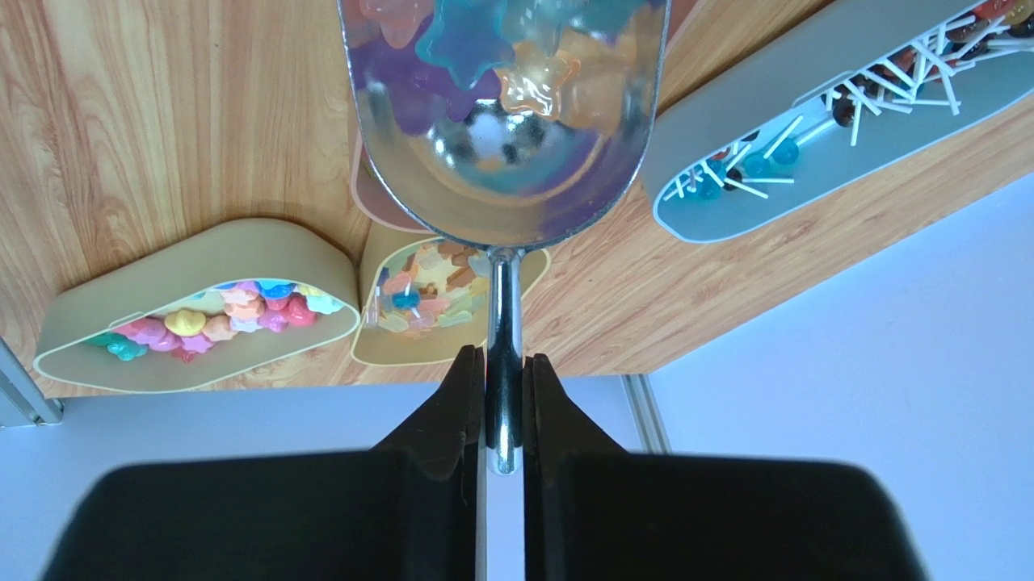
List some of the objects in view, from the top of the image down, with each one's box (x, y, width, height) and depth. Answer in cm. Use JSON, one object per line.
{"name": "beige plastic container", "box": [350, 0, 356, 234], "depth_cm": 23.6}
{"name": "beige plastic container", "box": [33, 219, 326, 174], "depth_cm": 26.8}
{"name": "beige plastic container", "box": [351, 224, 200, 142], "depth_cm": 42.6}
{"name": "colorful candy", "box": [306, 295, 38, 20], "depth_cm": 32.8}
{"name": "colorful candy", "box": [281, 296, 36, 31], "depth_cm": 33.7}
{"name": "colorful candy", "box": [225, 298, 41, 22], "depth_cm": 33.8}
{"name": "colorful candy", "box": [164, 309, 43, 27], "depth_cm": 34.5}
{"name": "colorful candy", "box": [258, 310, 30, 23], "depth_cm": 35.1}
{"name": "colorful candy", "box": [201, 315, 36, 27], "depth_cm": 35.8}
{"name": "star-shaped candy", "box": [181, 334, 33, 19], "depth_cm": 36.9}
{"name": "colorful candy", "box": [107, 337, 41, 25], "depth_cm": 34.8}

